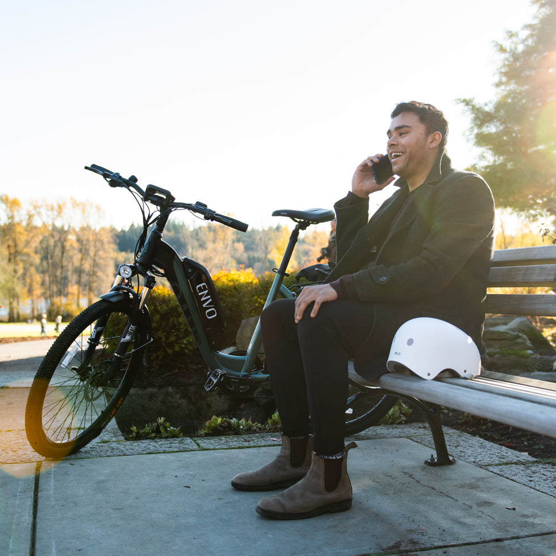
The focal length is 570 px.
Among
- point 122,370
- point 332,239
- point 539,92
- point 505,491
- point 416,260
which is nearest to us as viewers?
point 416,260

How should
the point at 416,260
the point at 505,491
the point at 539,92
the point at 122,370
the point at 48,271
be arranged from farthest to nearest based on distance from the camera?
the point at 48,271, the point at 539,92, the point at 122,370, the point at 505,491, the point at 416,260

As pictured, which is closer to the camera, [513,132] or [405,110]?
[405,110]

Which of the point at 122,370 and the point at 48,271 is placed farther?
the point at 48,271

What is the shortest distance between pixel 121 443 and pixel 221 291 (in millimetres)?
2553

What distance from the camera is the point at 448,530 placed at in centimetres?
197

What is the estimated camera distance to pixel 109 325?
2849 millimetres

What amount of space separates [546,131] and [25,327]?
26.0 m

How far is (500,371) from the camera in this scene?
4.84m

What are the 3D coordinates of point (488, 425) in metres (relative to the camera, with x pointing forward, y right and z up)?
(3.67, 1.36, -0.96)

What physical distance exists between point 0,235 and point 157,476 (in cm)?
5251

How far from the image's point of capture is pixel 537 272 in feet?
7.95

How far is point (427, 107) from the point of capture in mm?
2341

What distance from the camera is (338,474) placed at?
211cm

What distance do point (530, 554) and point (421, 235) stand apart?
1144 millimetres

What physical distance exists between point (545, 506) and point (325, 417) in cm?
97

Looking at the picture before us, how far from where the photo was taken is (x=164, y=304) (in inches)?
193

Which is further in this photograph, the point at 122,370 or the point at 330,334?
the point at 122,370

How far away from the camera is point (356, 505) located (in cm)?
220

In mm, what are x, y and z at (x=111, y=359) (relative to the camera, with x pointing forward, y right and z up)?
(2948, -865, -420)

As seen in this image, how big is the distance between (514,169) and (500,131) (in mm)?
1447

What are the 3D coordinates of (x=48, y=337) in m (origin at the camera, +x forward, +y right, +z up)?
(14.04, -5.66, -1.45)

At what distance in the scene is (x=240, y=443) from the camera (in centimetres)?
313
